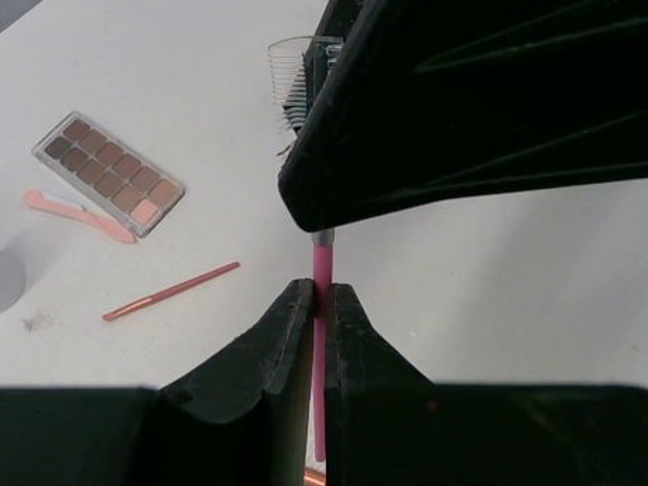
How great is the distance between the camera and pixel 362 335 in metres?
0.104

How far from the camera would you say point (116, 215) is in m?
0.432

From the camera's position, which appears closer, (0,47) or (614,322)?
(614,322)

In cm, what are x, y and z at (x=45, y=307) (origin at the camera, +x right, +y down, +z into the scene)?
(-20.4, 4.7, 41.1)

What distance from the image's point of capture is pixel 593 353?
361mm

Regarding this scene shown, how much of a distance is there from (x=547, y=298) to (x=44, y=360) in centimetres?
35.6

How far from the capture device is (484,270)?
39.1 centimetres

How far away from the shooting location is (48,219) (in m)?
0.441

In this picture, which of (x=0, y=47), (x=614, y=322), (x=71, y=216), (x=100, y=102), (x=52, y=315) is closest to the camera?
(x=614, y=322)

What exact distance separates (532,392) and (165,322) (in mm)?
388

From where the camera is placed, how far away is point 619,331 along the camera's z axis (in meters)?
0.366

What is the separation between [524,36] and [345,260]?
33.2 centimetres

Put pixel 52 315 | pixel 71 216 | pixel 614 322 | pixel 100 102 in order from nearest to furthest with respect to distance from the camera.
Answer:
pixel 614 322
pixel 52 315
pixel 71 216
pixel 100 102

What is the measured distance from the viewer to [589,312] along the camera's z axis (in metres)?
0.372

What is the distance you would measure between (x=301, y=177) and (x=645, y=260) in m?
0.367

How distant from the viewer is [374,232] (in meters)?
0.410

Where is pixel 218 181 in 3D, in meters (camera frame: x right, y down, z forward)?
(-0.084, -0.049, 0.440)

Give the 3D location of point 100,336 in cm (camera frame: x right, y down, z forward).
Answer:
(-15.9, 6.7, 39.8)

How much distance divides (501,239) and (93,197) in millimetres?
317

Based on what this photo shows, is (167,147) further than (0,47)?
No

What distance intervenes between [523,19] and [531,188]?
0.090 feet

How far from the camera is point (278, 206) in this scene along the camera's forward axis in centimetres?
42.6

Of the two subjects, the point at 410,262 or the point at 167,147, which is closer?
the point at 410,262
